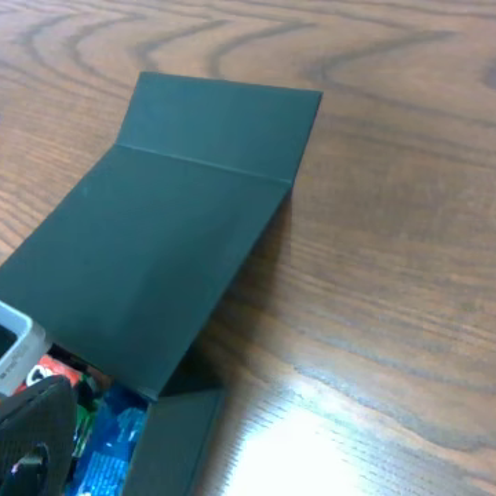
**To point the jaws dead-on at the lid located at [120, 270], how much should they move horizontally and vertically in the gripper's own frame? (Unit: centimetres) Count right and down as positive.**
(-12.8, 8.7)

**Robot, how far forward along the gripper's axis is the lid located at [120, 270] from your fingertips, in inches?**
9.0

